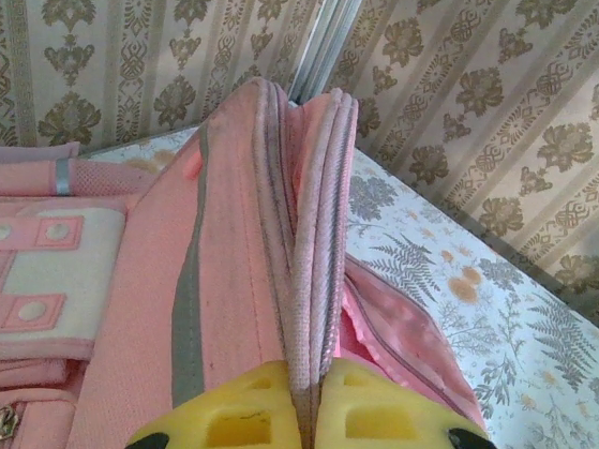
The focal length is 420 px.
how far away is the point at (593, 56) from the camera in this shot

51.6 centimeters

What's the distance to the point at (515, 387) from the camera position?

43.3 centimeters

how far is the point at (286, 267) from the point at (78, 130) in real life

43.6 centimeters

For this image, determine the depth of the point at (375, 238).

52.9 centimeters

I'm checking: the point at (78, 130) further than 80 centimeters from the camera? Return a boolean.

False

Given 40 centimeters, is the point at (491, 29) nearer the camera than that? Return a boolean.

False

